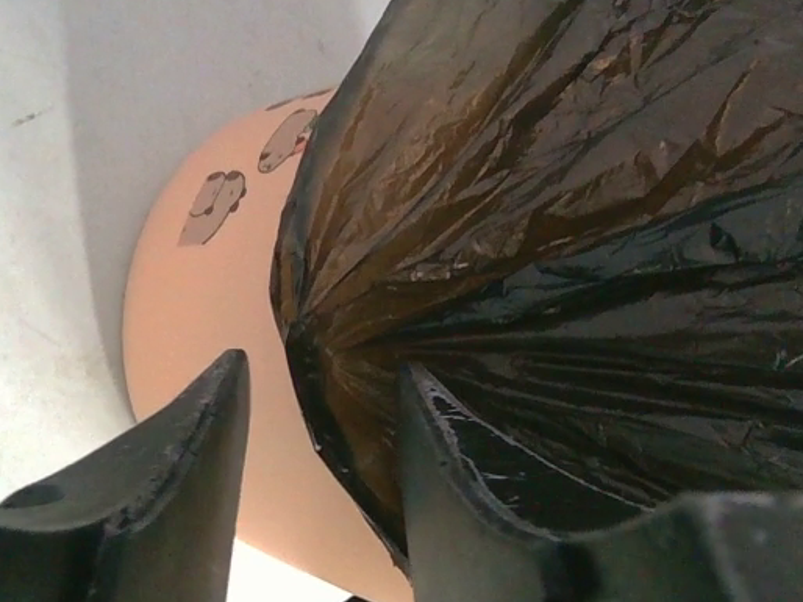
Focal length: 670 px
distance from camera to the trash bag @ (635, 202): 4.9 in.
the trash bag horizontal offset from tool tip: 2.3 in right.
